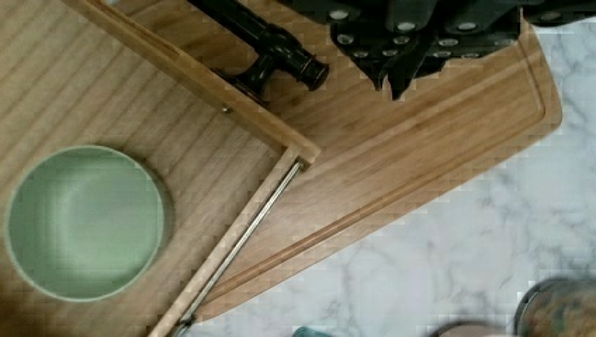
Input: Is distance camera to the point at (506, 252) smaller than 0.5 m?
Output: yes
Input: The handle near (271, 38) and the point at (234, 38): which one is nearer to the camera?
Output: Between the handle near (271, 38) and the point at (234, 38), the one more in the foreground is the handle near (271, 38).
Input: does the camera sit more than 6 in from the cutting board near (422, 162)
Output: yes
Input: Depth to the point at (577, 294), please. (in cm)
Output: The point at (577, 294) appears at a camera distance of 38.2 cm.
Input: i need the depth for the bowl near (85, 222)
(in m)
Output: The bowl near (85, 222) lies at roughly 0.363 m from the camera.
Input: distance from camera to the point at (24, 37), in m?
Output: From where the picture was taken, the point at (24, 37) is about 0.376 m away.
